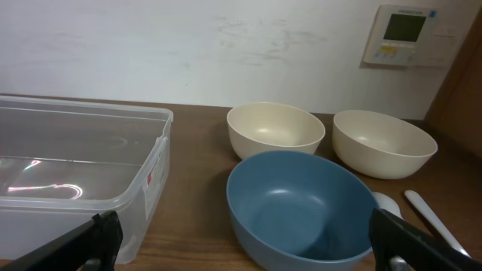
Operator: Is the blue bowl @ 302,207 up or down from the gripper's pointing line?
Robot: down
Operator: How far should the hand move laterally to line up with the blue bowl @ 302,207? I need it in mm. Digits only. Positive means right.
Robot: +84
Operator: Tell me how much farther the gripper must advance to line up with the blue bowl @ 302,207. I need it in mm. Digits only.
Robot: 186
